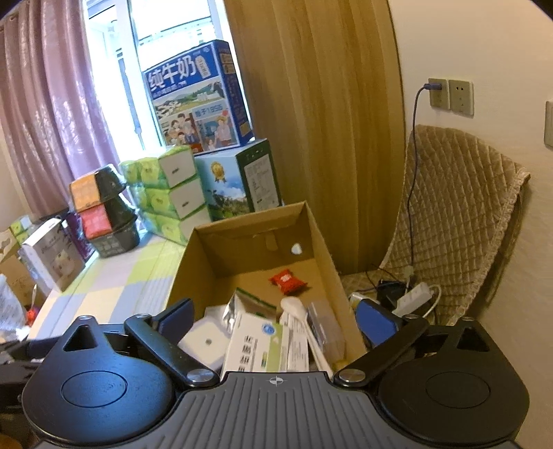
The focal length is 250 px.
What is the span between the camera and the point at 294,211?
0.454 metres

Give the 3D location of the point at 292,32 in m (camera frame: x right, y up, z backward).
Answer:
(0.047, 0.563, -0.542)

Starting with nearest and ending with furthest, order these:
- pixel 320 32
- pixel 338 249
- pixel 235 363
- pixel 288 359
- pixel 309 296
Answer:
1. pixel 235 363
2. pixel 288 359
3. pixel 309 296
4. pixel 320 32
5. pixel 338 249

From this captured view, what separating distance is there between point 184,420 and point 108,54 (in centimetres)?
346.3

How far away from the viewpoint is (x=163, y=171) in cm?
52.8

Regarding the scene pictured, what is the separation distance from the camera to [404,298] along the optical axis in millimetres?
669

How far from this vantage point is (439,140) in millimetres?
533

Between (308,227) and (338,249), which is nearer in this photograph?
(308,227)

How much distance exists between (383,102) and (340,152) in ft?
0.733

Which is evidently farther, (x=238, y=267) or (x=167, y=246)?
(x=167, y=246)

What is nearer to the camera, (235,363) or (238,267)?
(235,363)

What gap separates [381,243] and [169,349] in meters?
1.007

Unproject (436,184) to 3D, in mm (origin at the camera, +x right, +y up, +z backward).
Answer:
(429, 146, -590)

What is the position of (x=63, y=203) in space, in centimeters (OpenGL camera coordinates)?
(-154.2, 25.9, -140.3)

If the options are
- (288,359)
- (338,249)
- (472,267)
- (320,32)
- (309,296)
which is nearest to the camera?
(288,359)

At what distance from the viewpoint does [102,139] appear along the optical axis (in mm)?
1266

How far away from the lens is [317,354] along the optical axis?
302 millimetres

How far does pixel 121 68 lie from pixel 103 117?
5.898ft

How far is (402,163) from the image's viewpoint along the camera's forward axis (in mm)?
803

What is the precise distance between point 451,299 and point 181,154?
771 mm

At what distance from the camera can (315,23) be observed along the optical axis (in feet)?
1.742

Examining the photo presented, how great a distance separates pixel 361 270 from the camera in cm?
101.0

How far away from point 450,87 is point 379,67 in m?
0.249
